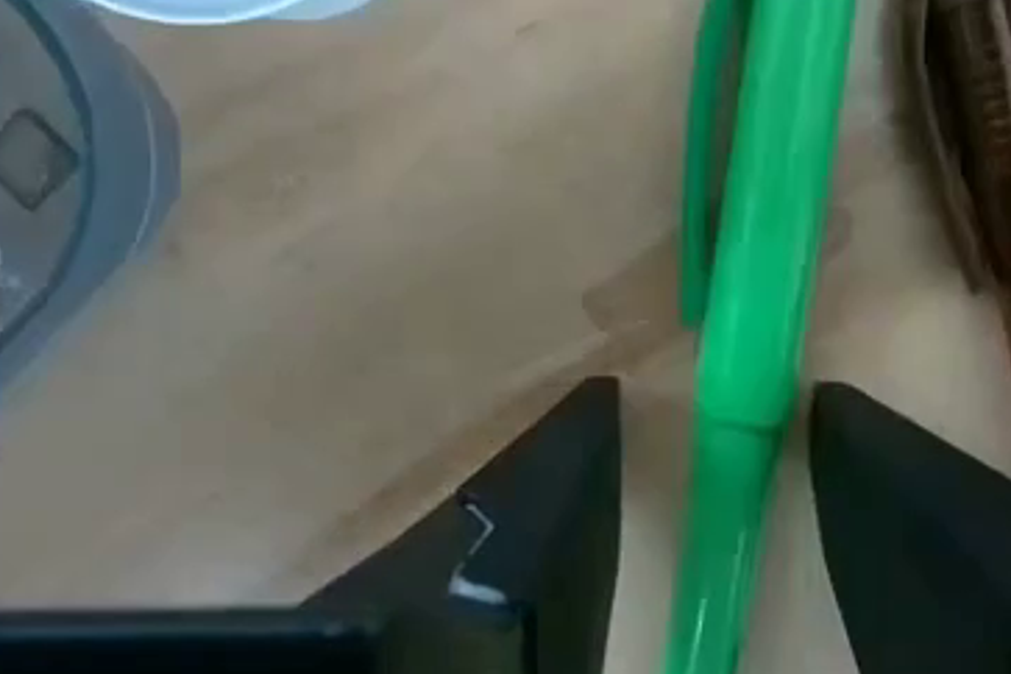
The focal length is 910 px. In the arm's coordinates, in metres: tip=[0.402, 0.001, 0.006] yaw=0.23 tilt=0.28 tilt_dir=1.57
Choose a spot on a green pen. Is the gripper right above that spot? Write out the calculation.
Green pen: at (753, 282)
Going straight down, the gripper lands at: (717, 419)
Gap right in the image ≈ 0.002 m
Gap up in the image ≈ 0.018 m
Image right, in the arm's axes = (cos(yaw), sin(yaw)) = (cos(0.23), sin(0.23)) = (0.974, 0.228)
Image up, in the arm's axes = (-sin(yaw), cos(yaw)) = (-0.228, 0.974)
Move = gap right × image right + gap up × image up = 0.002 × (0.974, 0.228) + 0.018 × (-0.228, 0.974) = (-0.002, 0.018) m
Goal = tip + move = (0.402, 0.001) + (-0.002, 0.018) = (0.400, 0.019) m
Length of the move = √((-0.002)² + 0.018²) = 0.018 m
Lined up (within 0.02 m)? 0.018 < 0.02, so yes
